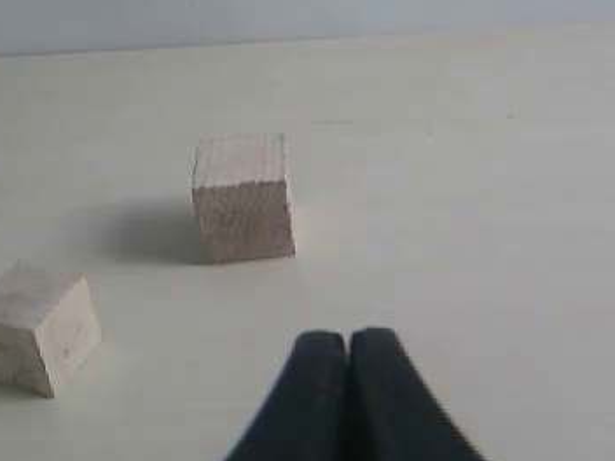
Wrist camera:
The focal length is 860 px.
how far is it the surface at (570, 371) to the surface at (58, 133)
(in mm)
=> Estimated: 392 millimetres.
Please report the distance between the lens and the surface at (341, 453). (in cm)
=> About 9.7 centimetres from the camera.
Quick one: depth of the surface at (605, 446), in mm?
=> Around 354 millimetres.
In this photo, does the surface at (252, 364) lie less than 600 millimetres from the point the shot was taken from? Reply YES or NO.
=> YES
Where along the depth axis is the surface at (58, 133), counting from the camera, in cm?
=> The surface at (58, 133) sits about 61.2 centimetres away.
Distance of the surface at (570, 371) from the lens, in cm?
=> Its depth is about 38.6 centimetres.
